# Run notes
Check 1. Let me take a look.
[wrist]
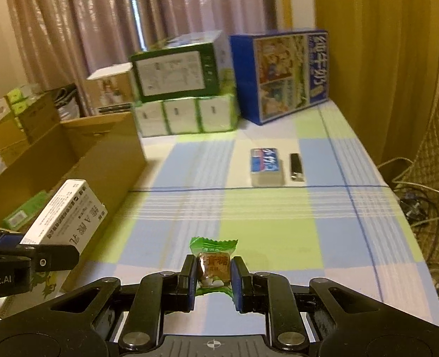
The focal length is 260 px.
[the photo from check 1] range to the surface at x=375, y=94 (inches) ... 30.3
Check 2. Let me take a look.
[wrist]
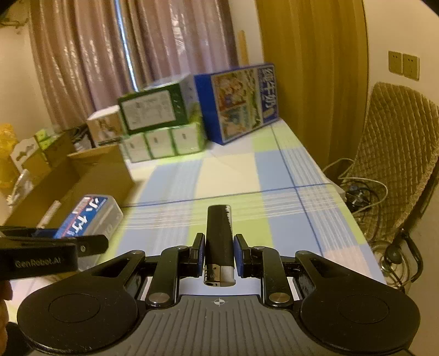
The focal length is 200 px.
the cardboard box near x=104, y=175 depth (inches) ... 16.2
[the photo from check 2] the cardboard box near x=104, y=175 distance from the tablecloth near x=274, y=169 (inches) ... 15.9
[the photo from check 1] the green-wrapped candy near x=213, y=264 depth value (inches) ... 5.3
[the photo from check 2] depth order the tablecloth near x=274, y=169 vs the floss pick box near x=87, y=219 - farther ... tablecloth
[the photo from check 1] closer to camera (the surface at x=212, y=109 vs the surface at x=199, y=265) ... surface at x=199, y=265
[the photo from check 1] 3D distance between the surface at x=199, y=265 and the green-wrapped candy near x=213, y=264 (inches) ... 0.3
